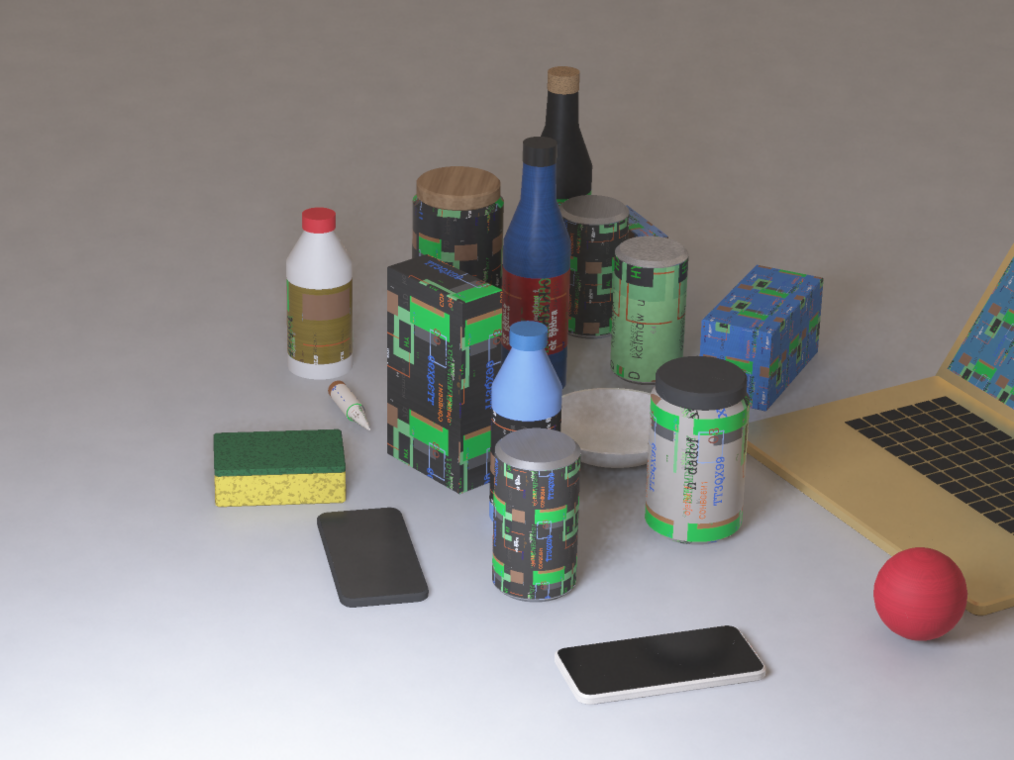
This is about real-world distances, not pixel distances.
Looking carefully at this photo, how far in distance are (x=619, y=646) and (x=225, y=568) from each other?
32.9cm

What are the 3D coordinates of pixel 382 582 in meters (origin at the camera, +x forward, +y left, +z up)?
(2.101, 0.097, -0.157)

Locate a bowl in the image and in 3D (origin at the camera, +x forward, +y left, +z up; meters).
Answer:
(608,426), at (2.359, -0.089, -0.040)

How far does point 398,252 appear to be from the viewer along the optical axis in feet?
8.892

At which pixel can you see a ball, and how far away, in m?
(920,594), 2.013 m

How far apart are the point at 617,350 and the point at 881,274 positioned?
14.66 inches

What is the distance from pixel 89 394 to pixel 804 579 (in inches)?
26.77

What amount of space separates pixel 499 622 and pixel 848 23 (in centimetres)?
154.4

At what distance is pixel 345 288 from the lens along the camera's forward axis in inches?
95.19

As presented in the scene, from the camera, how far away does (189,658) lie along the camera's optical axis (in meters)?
2.010

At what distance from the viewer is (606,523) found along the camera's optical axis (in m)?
2.211

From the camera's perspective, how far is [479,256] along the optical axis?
2513 mm

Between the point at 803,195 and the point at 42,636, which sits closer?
the point at 42,636

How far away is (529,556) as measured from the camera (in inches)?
81.61

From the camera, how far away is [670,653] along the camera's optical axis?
79.32 inches

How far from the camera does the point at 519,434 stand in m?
2.083

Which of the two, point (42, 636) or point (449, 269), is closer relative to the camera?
point (42, 636)

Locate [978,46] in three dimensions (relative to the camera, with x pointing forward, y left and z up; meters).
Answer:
(3.334, -0.582, 0.412)

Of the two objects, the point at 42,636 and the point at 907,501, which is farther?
the point at 907,501
